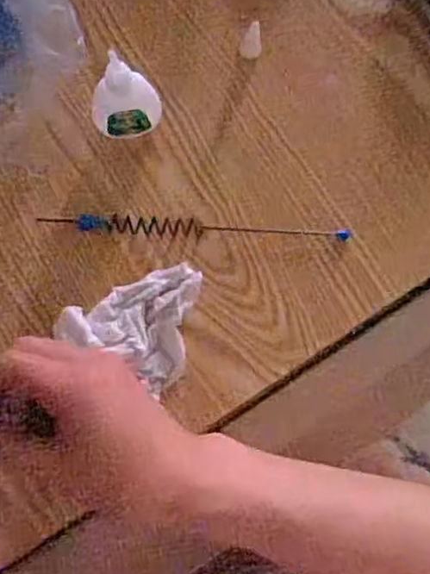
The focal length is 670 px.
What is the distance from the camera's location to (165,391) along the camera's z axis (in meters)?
0.402

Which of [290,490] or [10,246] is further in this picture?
[10,246]

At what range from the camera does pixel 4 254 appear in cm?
42.0

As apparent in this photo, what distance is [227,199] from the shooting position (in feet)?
1.396

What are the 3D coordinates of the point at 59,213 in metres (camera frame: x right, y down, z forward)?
(-0.099, -0.047, 0.422)

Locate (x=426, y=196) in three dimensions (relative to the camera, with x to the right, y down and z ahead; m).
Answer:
(0.136, -0.059, 0.429)

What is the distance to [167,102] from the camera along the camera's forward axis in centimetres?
43.5

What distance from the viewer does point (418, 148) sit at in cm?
43.5

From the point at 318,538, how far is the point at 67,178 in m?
0.256

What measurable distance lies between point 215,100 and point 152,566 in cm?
29.9

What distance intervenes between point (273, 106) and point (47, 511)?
0.955 ft

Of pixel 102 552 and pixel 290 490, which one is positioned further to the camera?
pixel 102 552

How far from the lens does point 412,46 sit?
0.441 m

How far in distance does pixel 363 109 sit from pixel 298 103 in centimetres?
4.3

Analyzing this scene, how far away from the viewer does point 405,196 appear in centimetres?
42.9

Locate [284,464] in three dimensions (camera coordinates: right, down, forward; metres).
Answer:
(0.036, 0.092, 0.363)

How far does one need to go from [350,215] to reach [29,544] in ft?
0.916

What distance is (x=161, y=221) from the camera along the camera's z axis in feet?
1.378

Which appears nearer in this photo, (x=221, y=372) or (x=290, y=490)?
(x=290, y=490)

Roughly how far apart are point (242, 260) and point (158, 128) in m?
0.102

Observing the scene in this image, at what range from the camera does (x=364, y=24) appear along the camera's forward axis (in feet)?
1.467
